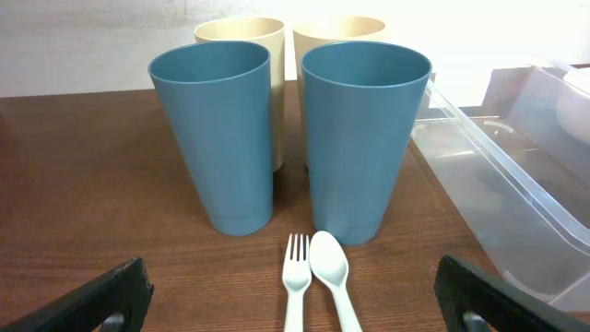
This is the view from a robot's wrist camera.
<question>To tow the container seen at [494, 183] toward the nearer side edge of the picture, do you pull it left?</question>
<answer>no</answer>
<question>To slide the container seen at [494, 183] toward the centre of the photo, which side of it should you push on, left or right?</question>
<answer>right</answer>
